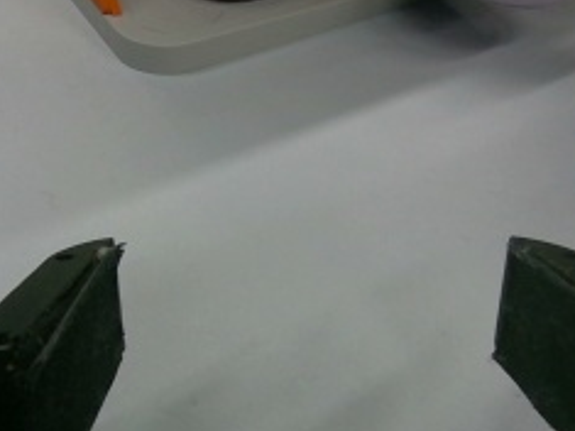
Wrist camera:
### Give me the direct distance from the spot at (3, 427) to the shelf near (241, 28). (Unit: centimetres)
~17.8 cm

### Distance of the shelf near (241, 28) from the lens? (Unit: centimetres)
~20.7 cm

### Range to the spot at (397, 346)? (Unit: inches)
~5.3 in

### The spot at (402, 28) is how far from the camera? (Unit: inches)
~9.4 in

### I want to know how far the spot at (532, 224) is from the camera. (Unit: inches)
~6.6 in

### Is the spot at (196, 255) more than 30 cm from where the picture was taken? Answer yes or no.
no

